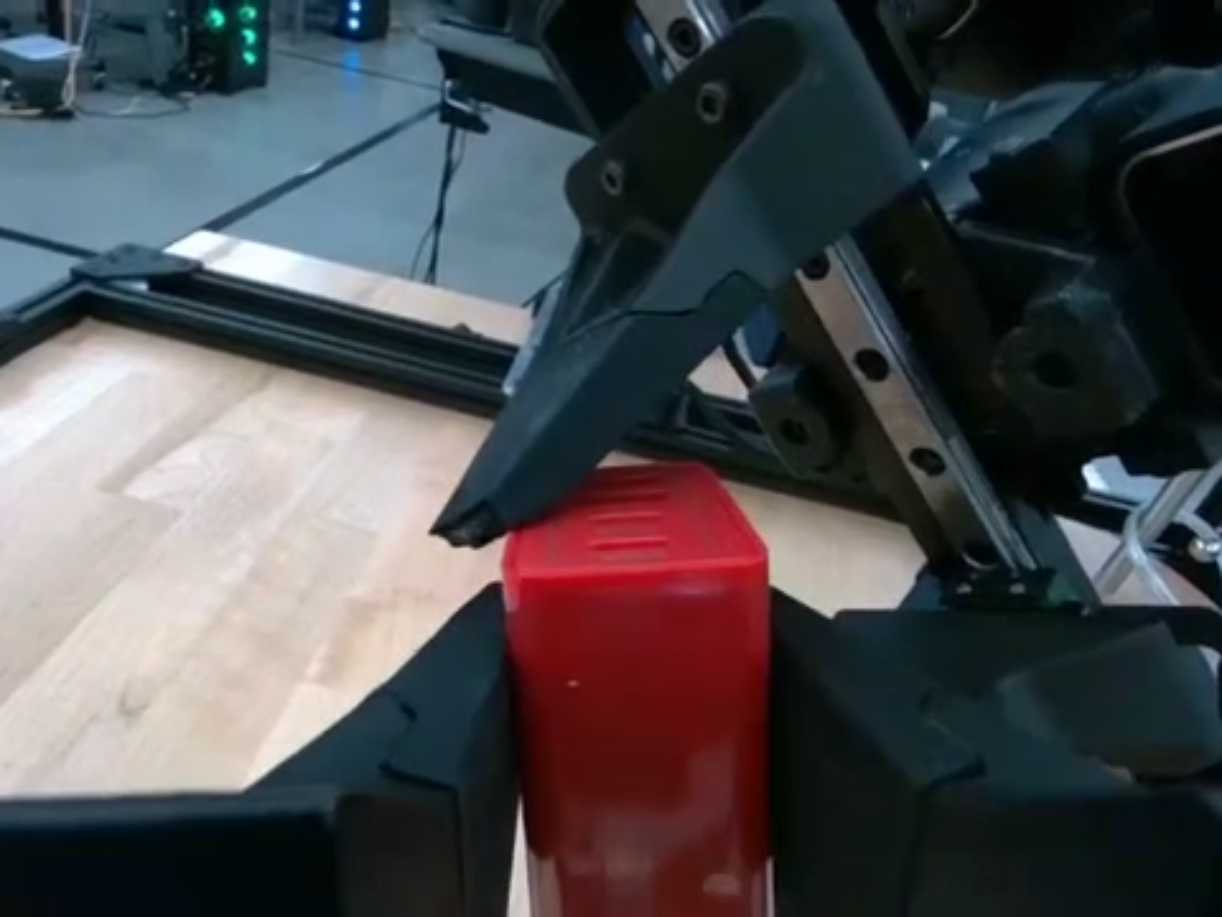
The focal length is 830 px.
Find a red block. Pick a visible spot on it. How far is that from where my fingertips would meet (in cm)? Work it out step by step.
Where the fingertips would meet: pixel (623, 611), depth ≈ 11.0 cm
Red block: pixel (637, 571), depth ≈ 8.2 cm
Forward = object depth - fingertip depth = 8.2 - 11.0 = -2.8 cm
Right of the fingertips ≈ -0.1 cm
Down from the fingertips ≈ -0.9 cm
Total distance = √(forward² + right² + down²) = √((-2.8)² + (-0.1)² + (-0.9)²) = 2.9 cm
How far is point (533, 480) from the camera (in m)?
0.100
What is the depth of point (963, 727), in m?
0.066
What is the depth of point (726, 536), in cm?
8.9
